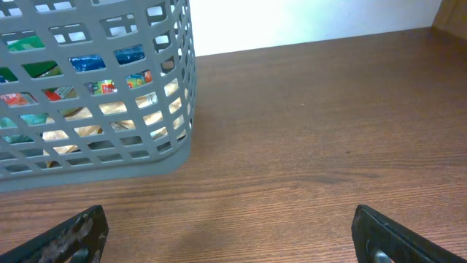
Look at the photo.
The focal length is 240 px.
- Camera-to-basket at [83, 135] range? Tell me briefly.
- About 266 mm.
- Which side would I find the basket at [83, 135] on relative to my fingers, left or right? Tell me briefly.
- Easy: left.
